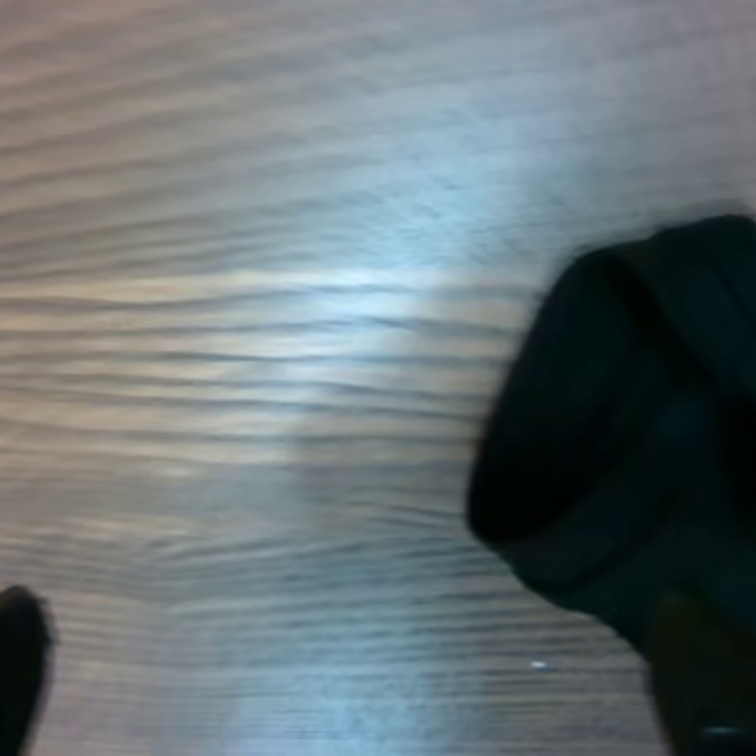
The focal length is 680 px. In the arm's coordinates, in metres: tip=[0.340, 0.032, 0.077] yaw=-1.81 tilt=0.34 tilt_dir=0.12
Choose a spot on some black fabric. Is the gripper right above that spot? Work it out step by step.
Black fabric: at (752, 448)
Going straight down, the gripper lands at: (388, 471)
Offset right in the picture ~ 0.085 m
Offset up in the picture ~ 0.011 m
Picture right, in the arm's axes = (cos(yaw), sin(yaw)) = (cos(-1.81), sin(-1.81)) = (-0.237, -0.972)
Picture up, in the arm's axes = (-sin(yaw), cos(yaw)) = (0.972, -0.237)
Move = offset right * picture right + offset up * picture up = 0.085 * (-0.237, -0.972) + 0.011 * (0.972, -0.237) = (-0.009, -0.085) m
New position = tip + move = (0.340, 0.032) + (-0.009, -0.085) = (0.331, -0.053) m
Length of the move = sqrt((-0.009)**2 + (-0.085)**2) = 0.085 m
Lined up (within 0.02 m)? 0.085 >= 0.02, so no
